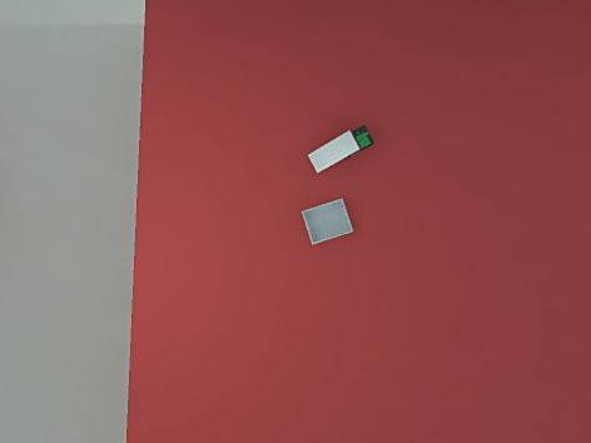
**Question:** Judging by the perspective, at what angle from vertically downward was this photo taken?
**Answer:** 1 degree

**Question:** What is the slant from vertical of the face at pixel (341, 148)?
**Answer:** 63 degrees

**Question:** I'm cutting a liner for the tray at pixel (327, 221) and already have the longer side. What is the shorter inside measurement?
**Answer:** 0.06 m

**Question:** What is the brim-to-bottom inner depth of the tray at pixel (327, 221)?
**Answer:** 0.02 m

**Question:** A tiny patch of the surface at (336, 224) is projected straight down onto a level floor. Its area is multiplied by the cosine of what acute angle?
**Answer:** 0 degrees

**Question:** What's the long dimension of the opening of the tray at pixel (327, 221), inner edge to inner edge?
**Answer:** 0.08 m

